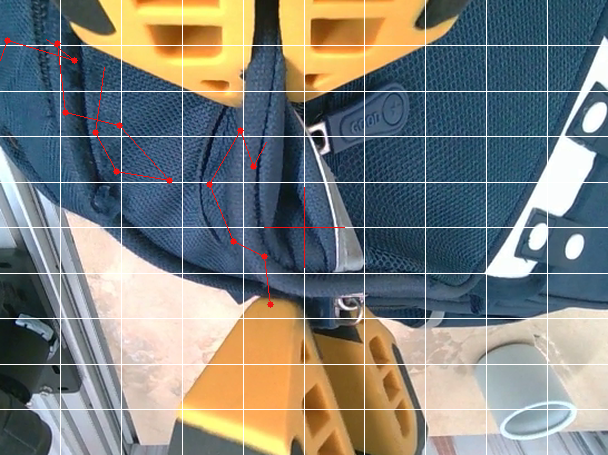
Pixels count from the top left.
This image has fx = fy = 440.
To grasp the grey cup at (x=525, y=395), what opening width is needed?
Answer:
About 7.6cm
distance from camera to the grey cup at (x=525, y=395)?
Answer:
About 42.6cm
